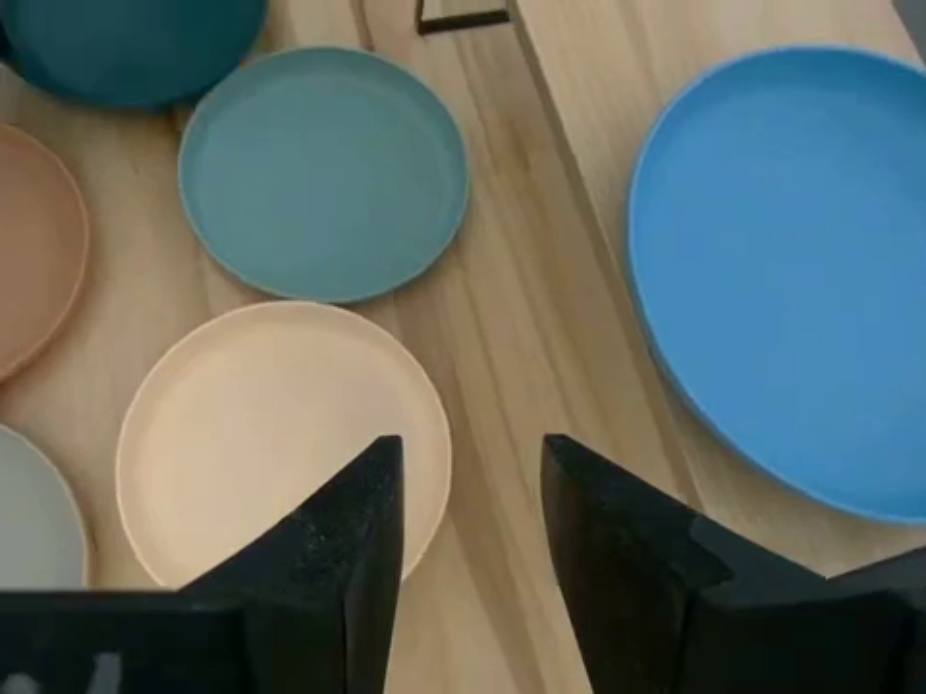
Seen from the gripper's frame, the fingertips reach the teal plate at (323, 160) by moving 3.1 inches to the left, 1.0 inches up and 13.9 inches forward.
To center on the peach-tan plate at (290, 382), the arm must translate left.
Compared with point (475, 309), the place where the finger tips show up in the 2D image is lower.
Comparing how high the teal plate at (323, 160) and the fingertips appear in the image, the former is higher.
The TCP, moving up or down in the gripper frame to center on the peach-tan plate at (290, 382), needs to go 3.9 inches down.
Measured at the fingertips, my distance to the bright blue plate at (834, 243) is 8.7 inches.
